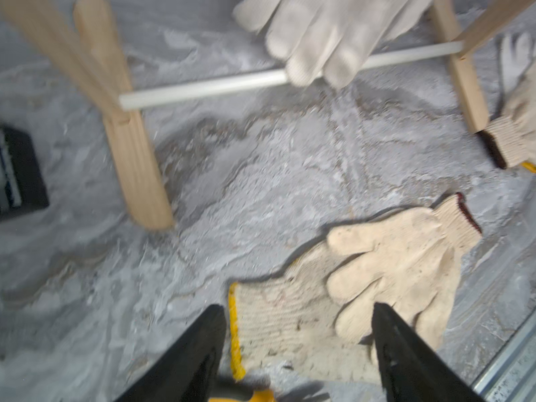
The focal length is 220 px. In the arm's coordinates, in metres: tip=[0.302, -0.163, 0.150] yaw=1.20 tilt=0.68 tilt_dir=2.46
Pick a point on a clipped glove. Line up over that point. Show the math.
Clipped glove: pixel (324, 35)
Spot straight below the gripper: (267, 268)
Error right in the picture ≈ 0.038 m
Error up in the picture ≈ 0.194 m
Picture right, in the arm's axes = (cos(yaw), sin(yaw)) = (cos(1.20), sin(1.20)) = (0.362, 0.932)
Picture up, in the arm's axes = (-sin(yaw), cos(yaw)) = (-0.932, 0.362)
Move = error right × picture right + error up × picture up = 0.038 × (0.362, 0.932) + 0.194 × (-0.932, 0.362) = (-0.167, 0.106) m
Target = tip + move = (0.302, -0.163) + (-0.167, 0.106) = (0.135, -0.057) m
Length of the move = √((-0.167)² + 0.106²) = 0.198 m
Lined up before the move (within 0.02 m)? 0.198 ≥ 0.02, so no
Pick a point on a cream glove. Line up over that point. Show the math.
Cream glove: pixel (283, 312)
Spot straight below the gripper: (267, 268)
Error right in the picture ≈ 0.017 m
Error up in the picture ≈ -0.038 m
Picture right, in the arm's axes = (cos(yaw), sin(yaw)) = (cos(1.20), sin(1.20)) = (0.362, 0.932)
Picture up, in the arm's axes = (-sin(yaw), cos(yaw)) = (-0.932, 0.362)
Move = error right × picture right + error up × picture up = 0.017 × (0.362, 0.932) + (-0.038) × (-0.932, 0.362) = (0.042, 0.002) m
Target = tip + move = (0.302, -0.163) + (0.042, 0.002) = (0.344, -0.161) m
Length of the move = √(0.042² + 0.002²) = 0.042 m
Lined up before the move (within 0.02 m)? 0.042 ≥ 0.02, so no
